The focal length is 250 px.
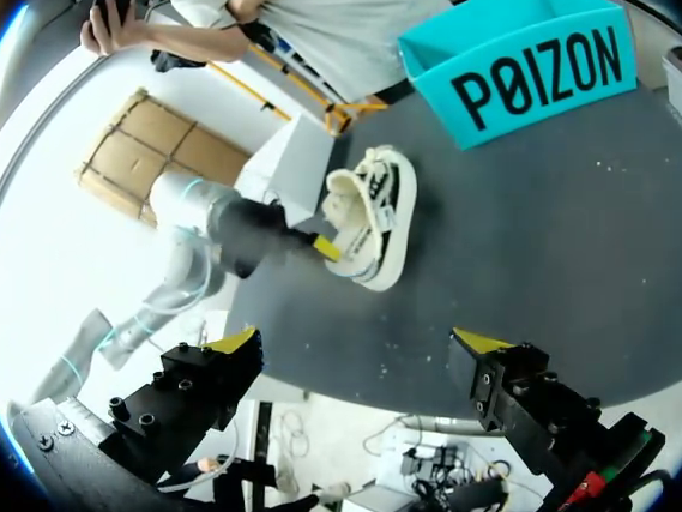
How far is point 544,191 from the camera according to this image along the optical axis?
0.24m

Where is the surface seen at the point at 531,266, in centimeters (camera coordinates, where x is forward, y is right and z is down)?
(22.6, 21.3, 1.5)

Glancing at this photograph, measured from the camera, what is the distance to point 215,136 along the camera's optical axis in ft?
5.05

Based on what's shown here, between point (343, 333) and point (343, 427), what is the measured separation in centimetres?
106.2

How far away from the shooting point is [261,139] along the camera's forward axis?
1.85 m

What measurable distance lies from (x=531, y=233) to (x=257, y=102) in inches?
92.19

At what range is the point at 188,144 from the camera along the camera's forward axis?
4.545ft

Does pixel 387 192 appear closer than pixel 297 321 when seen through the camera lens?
Yes

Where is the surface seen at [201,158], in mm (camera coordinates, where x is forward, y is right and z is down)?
(1442, -953, -641)

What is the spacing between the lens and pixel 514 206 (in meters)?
0.27

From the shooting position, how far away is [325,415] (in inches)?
48.49

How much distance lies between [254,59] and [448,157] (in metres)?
2.24

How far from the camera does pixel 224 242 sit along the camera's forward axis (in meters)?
0.34

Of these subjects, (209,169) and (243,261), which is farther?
(209,169)

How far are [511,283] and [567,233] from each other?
9.3cm

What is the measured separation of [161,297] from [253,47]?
7.126 feet

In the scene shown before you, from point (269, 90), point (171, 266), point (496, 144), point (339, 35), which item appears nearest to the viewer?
point (496, 144)

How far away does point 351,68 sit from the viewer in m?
0.54

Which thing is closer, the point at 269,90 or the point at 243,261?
the point at 243,261

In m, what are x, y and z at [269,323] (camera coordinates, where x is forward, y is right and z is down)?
(0.575, -0.172, 0.161)

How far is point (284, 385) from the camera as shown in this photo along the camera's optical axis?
1323 millimetres

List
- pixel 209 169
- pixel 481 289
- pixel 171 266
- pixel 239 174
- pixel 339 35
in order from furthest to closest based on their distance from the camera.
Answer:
pixel 239 174 → pixel 209 169 → pixel 339 35 → pixel 171 266 → pixel 481 289

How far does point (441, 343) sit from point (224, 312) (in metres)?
1.23
